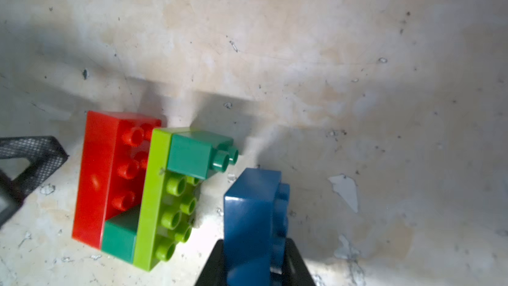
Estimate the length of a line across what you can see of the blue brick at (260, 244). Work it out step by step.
Actual size ~ 2.4 cm
Edges: (224, 244), (284, 245)
Size in the image = sqrt((284 - 224)**2 + (245 - 244)**2) = 60 px
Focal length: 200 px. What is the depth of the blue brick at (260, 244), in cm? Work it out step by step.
Distance = focal length * actual size / size in the image = 200 * 2.4 / 60 = 8.0 cm
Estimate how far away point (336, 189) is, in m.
0.106
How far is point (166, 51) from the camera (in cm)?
12.3
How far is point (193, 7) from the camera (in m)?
0.118
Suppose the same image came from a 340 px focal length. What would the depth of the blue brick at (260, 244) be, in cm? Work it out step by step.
Distance = focal length * actual size / size in the image = 340 * 2.4 / 60 = 13.6 cm
